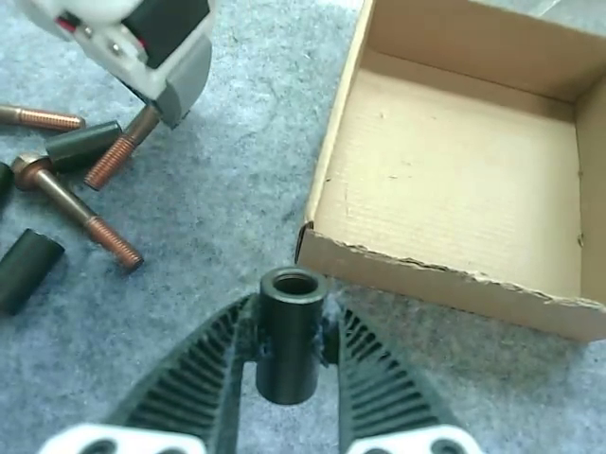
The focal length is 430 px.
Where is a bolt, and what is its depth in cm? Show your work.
Location: (32, 169)
Opposite edges: (17, 157), (131, 271)
Size in pixels = √((131 − 17)² + (271 − 157)²) = 161 px
Actual size ≈ 7.4 cm
Depth = focal length × actual size / size in pixels = 430 × 7.4 / 161 = 19.8 cm
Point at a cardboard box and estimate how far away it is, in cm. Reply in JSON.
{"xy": [457, 196], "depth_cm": 23.3}
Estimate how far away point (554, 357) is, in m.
0.205
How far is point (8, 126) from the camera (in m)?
0.218
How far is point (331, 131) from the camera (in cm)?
17.8
